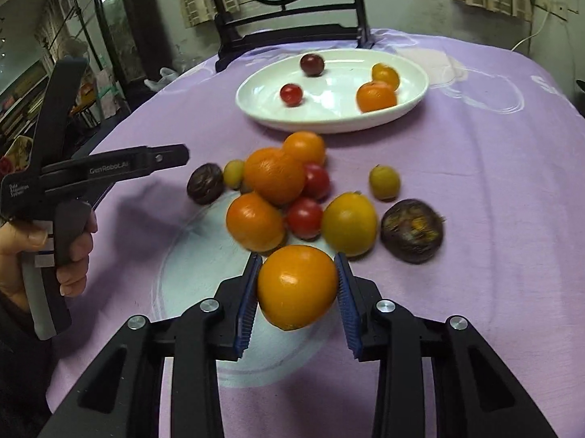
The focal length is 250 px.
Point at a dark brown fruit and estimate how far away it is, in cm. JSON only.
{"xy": [206, 181], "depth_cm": 22.5}
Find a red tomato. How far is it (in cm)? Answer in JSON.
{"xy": [305, 213], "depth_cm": 17.1}
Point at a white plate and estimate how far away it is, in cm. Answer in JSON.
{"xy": [327, 110], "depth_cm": 29.0}
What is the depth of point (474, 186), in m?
0.180
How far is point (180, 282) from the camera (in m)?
0.176
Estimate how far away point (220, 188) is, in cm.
23.1
